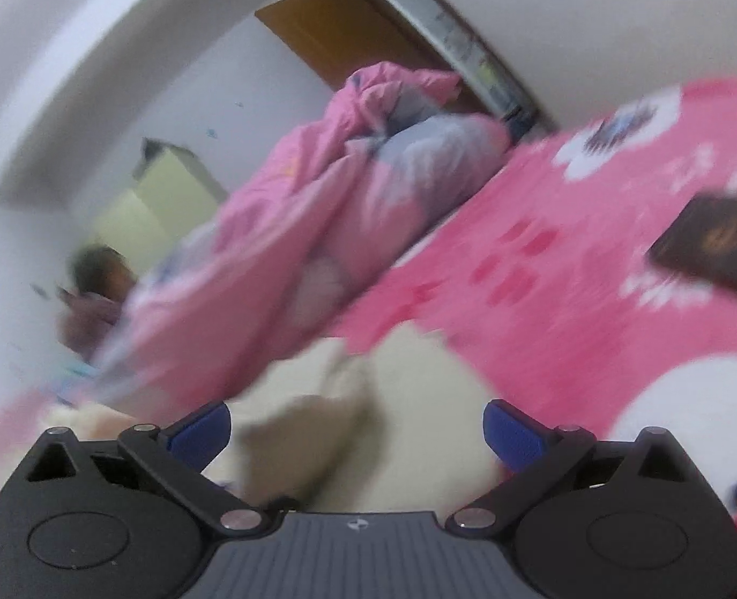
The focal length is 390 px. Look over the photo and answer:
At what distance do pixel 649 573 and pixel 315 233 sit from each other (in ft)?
2.33

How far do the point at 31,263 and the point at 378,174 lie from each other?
2.27 m

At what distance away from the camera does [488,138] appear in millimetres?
762

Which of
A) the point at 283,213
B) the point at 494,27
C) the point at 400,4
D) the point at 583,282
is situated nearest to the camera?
the point at 583,282

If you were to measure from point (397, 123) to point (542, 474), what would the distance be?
0.91m

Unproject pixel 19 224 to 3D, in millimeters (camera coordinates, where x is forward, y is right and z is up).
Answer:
(1817, -2235, 499)

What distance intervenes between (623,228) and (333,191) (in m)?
0.55

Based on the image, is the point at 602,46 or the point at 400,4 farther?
the point at 400,4

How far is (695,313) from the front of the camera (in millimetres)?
149

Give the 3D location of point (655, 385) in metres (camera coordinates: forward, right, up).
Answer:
(0.142, 0.128, -0.037)

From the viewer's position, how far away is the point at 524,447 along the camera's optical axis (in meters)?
0.10

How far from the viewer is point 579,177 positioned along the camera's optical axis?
0.42 meters

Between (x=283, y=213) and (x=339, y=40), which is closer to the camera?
(x=283, y=213)

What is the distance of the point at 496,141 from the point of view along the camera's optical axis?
2.564ft

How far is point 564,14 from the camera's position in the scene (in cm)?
106.5

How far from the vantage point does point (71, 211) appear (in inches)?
92.81

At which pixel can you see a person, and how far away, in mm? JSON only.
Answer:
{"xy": [99, 284], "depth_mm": 1047}

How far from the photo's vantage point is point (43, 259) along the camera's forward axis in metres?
1.88

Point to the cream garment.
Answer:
(394, 413)
